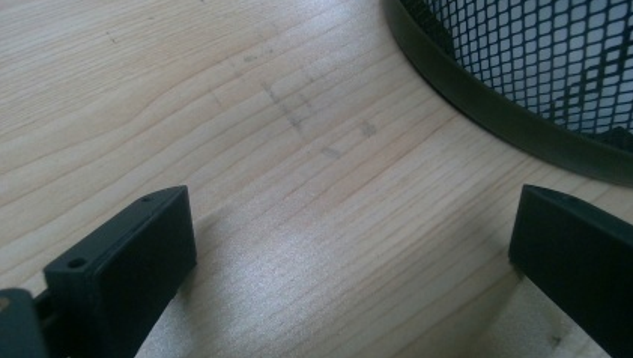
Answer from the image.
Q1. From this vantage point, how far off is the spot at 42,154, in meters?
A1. 0.12 meters

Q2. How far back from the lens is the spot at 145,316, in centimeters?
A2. 7 centimeters

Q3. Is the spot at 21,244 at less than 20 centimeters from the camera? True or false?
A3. true

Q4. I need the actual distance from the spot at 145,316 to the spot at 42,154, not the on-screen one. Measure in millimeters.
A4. 93 millimeters

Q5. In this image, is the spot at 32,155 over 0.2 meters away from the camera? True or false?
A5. false

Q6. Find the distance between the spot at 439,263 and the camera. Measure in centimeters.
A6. 10 centimeters

